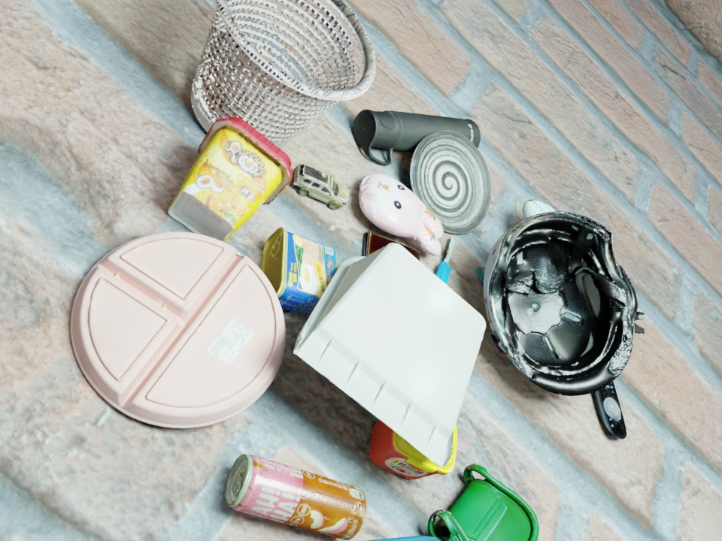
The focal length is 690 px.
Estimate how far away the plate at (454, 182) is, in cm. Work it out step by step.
Opposite edges: (450, 130), (450, 234)
Physical size ≈ 17.6 cm
Size in the image = 234 - 130 = 104 px
Distance from the camera = focal length · physical size / size in the image = 690 · 17.6 / 104 = 116.8 cm
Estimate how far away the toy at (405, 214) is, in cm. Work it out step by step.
Opposite edges: (358, 186), (443, 246)
Physical size ≈ 15.9 cm
Size in the image = √((443 - 358)² + (246 - 186)²) = 104 px
Distance from the camera = focal length · physical size / size in the image = 690 · 15.9 / 104 = 105.5 cm
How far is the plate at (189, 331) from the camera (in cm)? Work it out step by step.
Opposite edges: (69, 329), (284, 329)
Physical size ≈ 23.4 cm
Size in the image = 284 - 69 = 215 px
Distance from the camera = focal length · physical size / size in the image = 690 · 23.4 / 215 = 75.1 cm
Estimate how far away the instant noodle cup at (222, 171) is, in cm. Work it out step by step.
Opposite edges: (261, 134), (192, 232)
Physical size ≈ 14.8 cm
Size in the image = √((261 - 192)² + (232 - 134)²) = 120 px
Distance from the camera = focal length · physical size / size in the image = 690 · 14.8 / 120 = 85.1 cm
